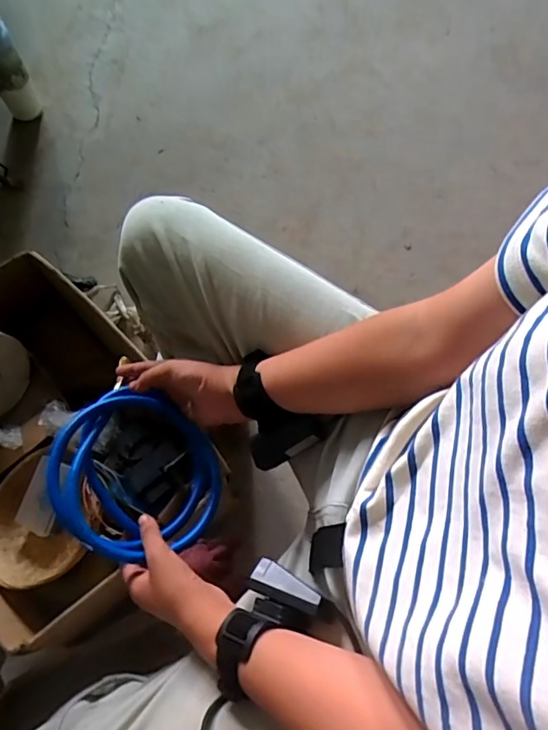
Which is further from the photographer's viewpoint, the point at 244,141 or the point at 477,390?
the point at 244,141

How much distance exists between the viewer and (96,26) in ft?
4.449

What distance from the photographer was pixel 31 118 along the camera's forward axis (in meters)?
1.238

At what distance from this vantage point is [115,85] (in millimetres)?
1262

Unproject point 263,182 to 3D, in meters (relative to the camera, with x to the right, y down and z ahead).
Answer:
(-0.024, -0.419, 1.143)

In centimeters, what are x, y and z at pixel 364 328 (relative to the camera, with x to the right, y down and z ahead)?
(7.3, -3.0, 41.4)

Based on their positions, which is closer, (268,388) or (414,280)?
(268,388)

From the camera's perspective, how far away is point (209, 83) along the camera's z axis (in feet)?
4.274

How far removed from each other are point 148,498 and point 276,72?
3.826 feet

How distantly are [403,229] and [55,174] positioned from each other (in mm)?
825

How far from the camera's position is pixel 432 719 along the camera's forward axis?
9.66 inches

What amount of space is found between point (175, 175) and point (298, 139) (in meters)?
0.299

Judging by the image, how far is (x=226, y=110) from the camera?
1191mm

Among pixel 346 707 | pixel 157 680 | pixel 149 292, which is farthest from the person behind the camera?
pixel 149 292

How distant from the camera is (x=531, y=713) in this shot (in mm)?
192

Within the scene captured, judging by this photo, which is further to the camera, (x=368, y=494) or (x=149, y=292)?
(x=149, y=292)

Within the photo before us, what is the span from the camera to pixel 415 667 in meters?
0.262

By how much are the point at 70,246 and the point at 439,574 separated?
1043 mm

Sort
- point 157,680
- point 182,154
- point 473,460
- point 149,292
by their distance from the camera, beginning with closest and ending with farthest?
1. point 473,460
2. point 157,680
3. point 149,292
4. point 182,154

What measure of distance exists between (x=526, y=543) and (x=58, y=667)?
0.823m

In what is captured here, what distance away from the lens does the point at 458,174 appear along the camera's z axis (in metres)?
1.136

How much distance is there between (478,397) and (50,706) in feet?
2.666

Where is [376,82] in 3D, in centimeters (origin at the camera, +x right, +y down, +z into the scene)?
(25.7, -71.1, 125.5)
